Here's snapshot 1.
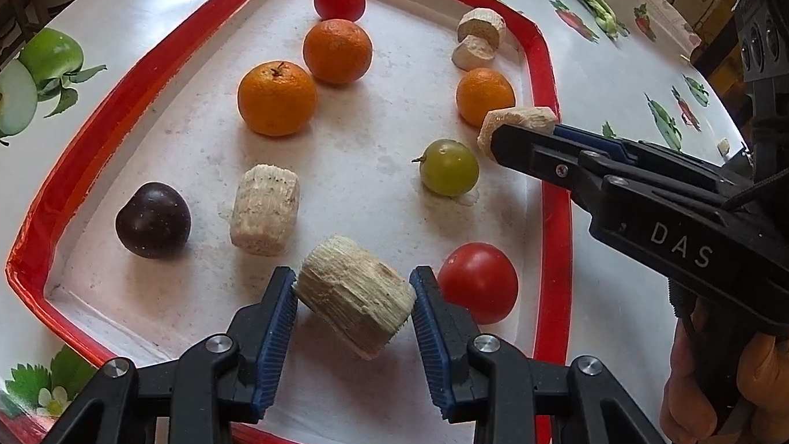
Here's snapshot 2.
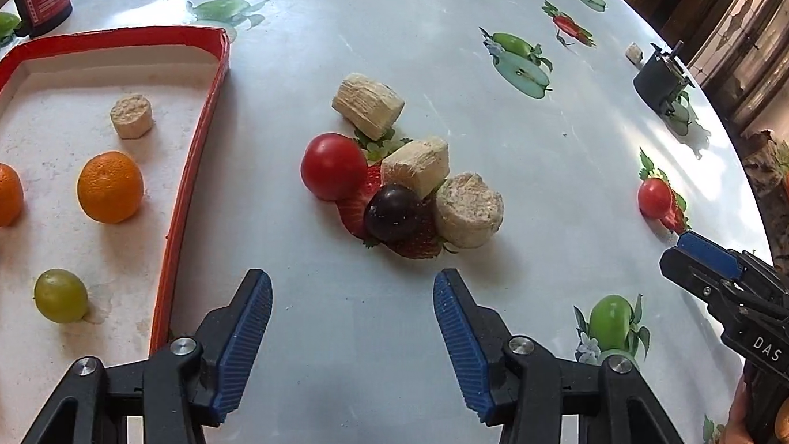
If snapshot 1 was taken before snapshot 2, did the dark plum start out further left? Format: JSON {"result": "yes"}
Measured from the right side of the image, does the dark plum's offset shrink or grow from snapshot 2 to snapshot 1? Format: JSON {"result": "grow"}
